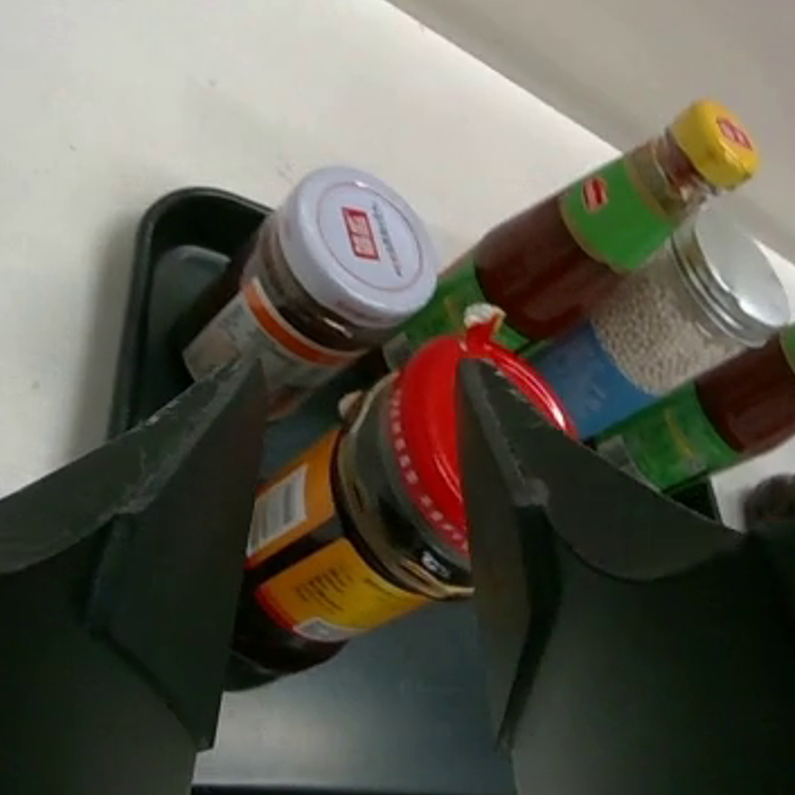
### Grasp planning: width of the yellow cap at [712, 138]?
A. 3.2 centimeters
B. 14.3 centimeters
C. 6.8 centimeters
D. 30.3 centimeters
A. 3.2 centimeters

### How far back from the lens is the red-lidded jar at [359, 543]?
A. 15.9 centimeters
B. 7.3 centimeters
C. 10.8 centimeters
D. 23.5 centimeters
D. 23.5 centimeters

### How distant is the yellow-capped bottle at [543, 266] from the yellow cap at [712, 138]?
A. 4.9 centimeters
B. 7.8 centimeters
B. 7.8 centimeters

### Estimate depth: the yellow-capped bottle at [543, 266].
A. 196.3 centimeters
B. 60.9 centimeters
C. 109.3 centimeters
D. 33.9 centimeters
D. 33.9 centimeters

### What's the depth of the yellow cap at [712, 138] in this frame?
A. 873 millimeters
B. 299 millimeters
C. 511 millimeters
B. 299 millimeters

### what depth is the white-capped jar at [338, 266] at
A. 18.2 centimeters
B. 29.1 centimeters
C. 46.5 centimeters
B. 29.1 centimeters

